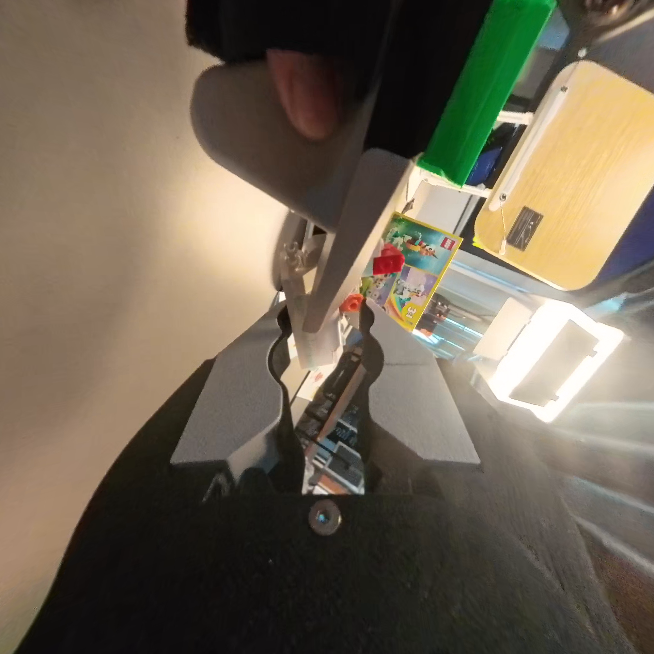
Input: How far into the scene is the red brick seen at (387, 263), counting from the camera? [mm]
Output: About 118 mm.
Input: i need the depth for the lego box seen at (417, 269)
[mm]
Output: I'd estimate 506 mm.
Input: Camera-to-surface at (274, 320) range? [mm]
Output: Maybe 115 mm.
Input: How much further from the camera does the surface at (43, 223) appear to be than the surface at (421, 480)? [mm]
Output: By about 43 mm.
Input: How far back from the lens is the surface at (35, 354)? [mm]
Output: 125 mm from the camera.
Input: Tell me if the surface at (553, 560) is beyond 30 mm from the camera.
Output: Yep.
